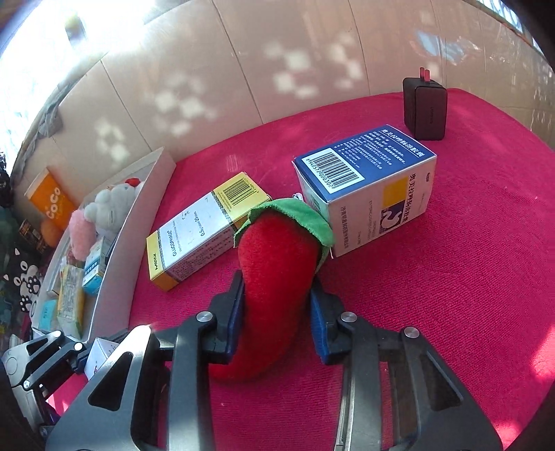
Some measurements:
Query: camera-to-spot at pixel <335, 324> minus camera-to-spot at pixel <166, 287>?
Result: -8.2 cm
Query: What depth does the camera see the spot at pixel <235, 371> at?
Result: 9.0 cm
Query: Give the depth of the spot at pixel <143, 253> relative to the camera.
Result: 20.3 cm
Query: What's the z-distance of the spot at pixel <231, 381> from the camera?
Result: 10.1 cm
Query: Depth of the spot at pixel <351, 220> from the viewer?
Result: 11.2 cm
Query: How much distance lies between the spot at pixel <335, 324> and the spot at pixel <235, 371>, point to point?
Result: 5.8 cm
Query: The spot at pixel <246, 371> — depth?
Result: 9.0 cm
